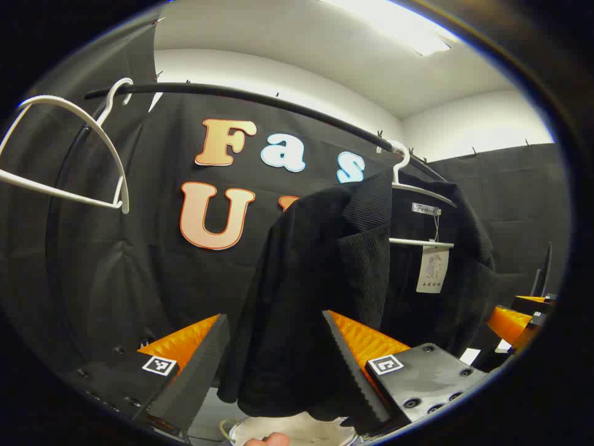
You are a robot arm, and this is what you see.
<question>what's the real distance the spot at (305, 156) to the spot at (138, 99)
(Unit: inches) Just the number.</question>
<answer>37.3</answer>
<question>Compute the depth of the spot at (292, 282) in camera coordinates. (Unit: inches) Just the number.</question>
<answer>11.4</answer>
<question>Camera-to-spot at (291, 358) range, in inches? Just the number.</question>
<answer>10.4</answer>
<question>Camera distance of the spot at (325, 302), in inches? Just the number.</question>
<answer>10.9</answer>
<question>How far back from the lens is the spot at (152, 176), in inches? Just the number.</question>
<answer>26.7</answer>
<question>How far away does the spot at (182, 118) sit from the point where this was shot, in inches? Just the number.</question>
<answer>28.2</answer>
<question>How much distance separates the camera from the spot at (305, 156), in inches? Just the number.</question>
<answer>37.0</answer>
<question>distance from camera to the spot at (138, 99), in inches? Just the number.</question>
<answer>21.3</answer>
